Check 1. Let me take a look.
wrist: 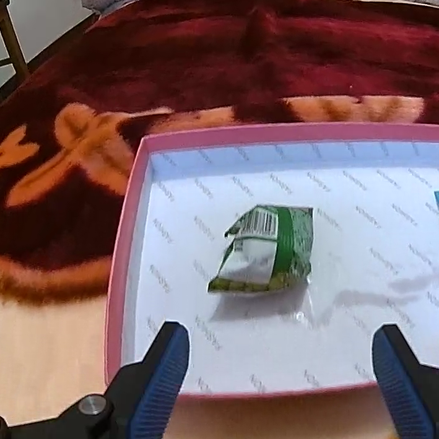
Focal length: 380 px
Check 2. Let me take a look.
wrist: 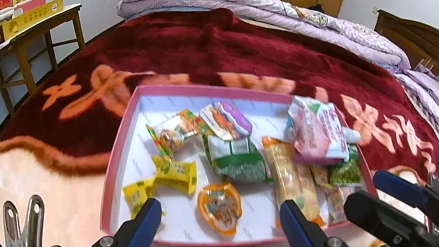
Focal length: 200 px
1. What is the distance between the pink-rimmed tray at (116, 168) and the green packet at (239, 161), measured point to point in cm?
11.2cm.
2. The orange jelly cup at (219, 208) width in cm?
3.7cm.
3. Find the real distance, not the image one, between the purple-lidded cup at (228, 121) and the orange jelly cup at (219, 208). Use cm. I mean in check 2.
10.1cm.
